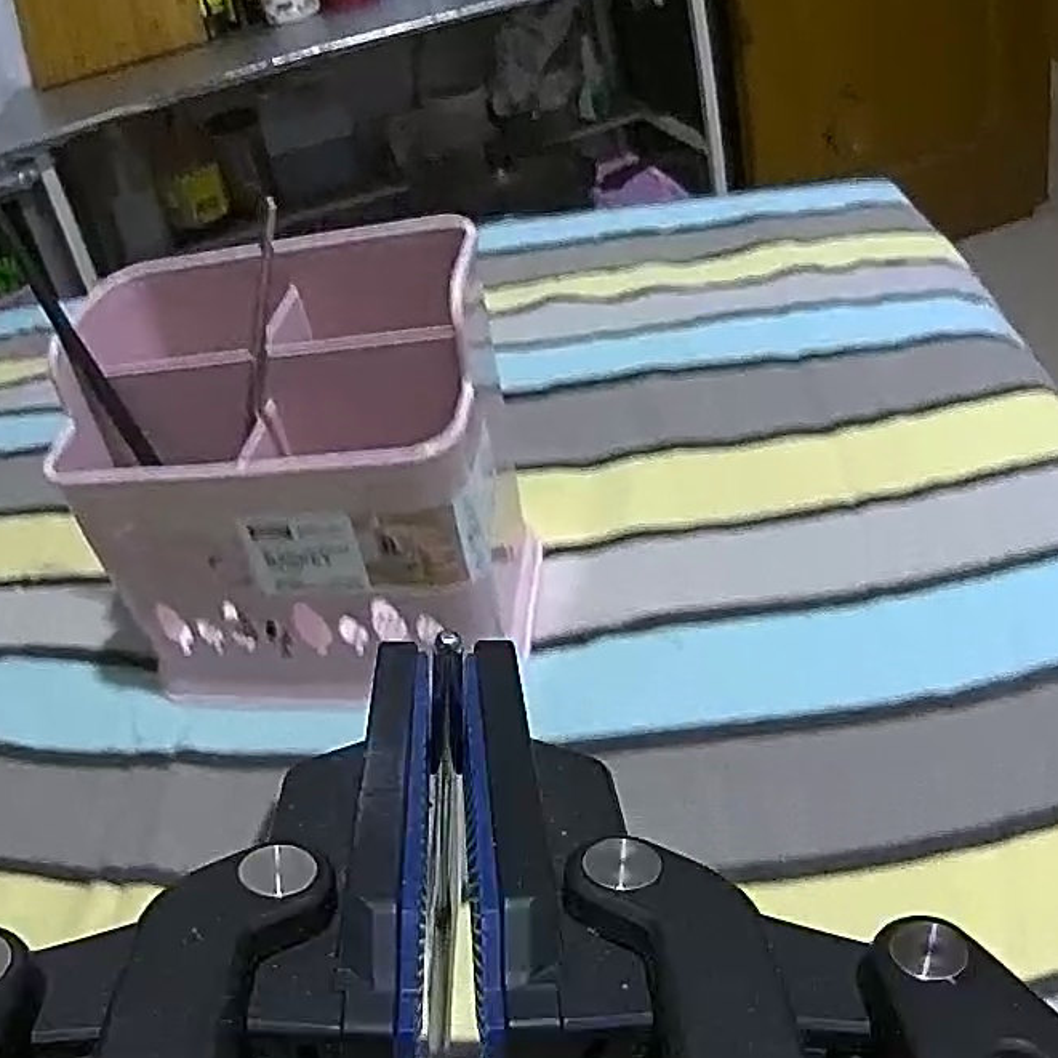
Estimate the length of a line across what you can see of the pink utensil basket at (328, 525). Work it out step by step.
True size ≈ 16.9 cm
Edge pixels: (238, 248), (331, 698)
Size in pixels = sqrt((331 - 238)^2 + (698 - 248)^2) = 460 px
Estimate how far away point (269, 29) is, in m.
1.517
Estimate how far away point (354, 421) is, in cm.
32.7
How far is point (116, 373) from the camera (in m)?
0.340
